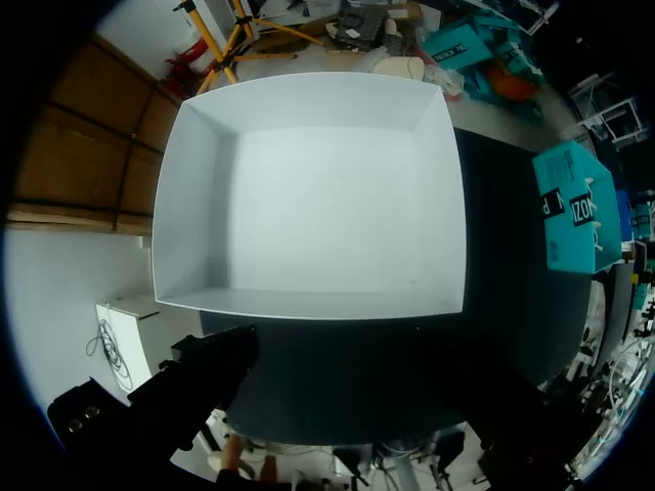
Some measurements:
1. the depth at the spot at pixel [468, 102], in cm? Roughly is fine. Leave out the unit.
101
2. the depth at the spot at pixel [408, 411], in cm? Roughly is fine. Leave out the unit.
35
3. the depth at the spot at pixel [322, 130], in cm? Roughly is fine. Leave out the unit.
34
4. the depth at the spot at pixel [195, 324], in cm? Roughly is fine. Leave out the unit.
82
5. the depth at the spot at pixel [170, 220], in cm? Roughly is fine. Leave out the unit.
24
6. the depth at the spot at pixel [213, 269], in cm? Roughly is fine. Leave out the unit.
35
